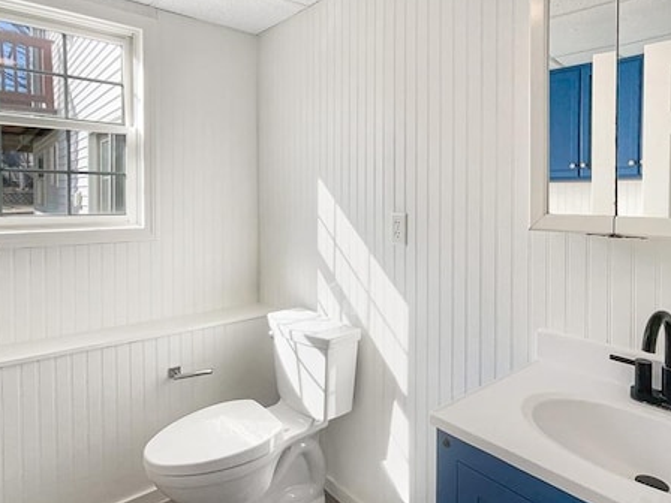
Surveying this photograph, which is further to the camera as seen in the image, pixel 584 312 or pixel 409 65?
pixel 409 65

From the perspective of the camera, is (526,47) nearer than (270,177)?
Yes

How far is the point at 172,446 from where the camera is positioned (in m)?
1.78

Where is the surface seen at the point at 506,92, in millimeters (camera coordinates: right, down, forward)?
(504, -465, 1567)

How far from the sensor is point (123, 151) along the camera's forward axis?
2449mm

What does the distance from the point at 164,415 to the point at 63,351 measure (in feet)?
1.69

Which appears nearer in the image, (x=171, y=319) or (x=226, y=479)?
(x=226, y=479)

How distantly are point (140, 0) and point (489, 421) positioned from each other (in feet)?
7.33

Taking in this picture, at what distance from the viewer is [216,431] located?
1.88m

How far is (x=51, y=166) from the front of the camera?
2263 millimetres

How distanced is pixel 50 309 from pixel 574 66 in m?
2.07

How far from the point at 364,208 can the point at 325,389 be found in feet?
2.42

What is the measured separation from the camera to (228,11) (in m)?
2.44

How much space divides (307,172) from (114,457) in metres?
1.48

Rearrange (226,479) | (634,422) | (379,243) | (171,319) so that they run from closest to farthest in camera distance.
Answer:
(634,422), (226,479), (379,243), (171,319)

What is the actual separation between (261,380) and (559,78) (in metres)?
1.87

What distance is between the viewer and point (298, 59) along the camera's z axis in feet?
8.12

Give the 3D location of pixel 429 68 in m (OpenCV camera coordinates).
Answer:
(0.32, -0.62, 1.81)

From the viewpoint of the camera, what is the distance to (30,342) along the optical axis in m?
2.08

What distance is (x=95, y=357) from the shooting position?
2051 mm

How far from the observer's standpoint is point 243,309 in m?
2.69

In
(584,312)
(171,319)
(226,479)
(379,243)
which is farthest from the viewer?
(171,319)

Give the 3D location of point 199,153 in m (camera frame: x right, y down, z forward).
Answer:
(-0.66, -0.47, 2.58)
